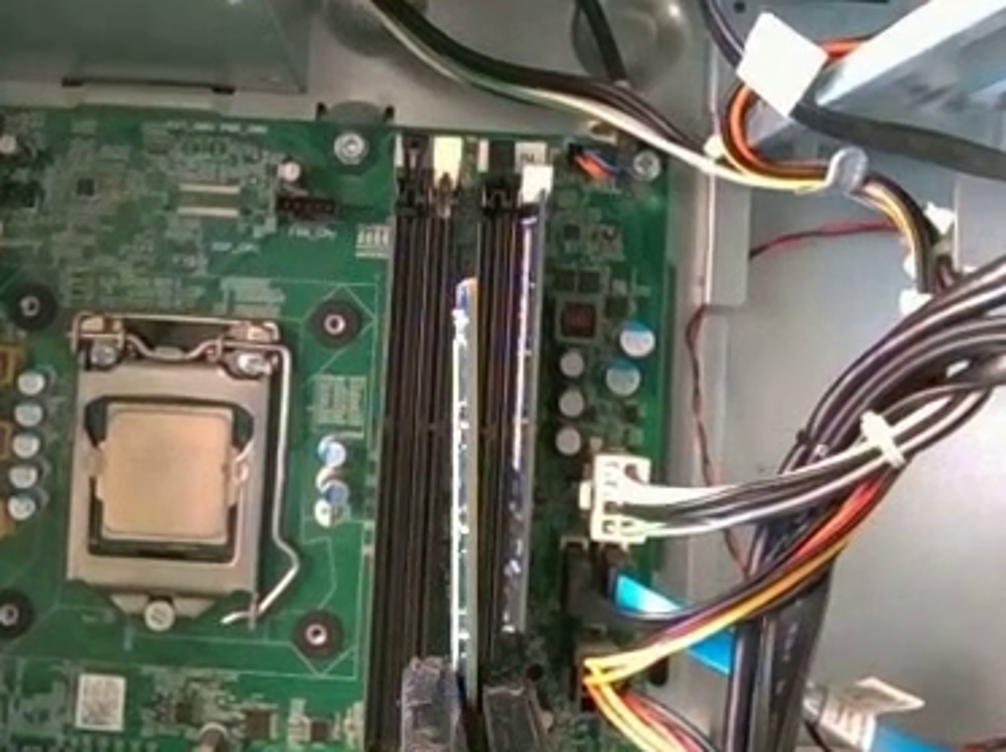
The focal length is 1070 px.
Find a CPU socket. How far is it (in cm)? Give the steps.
Position in the image: (182, 394)
Edges: (171, 604), (183, 319)
Span in pixels = sqrt((183 - 171)**2 + (604 - 319)**2) = 285 px
Physical span ~ 6.9 cm
Distance from the camera = focal length * physical span / span in pixels = 1070 * 6.9 / 285 = 25.9 cm
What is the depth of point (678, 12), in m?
0.278
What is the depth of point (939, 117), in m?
0.213
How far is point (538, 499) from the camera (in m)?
0.258
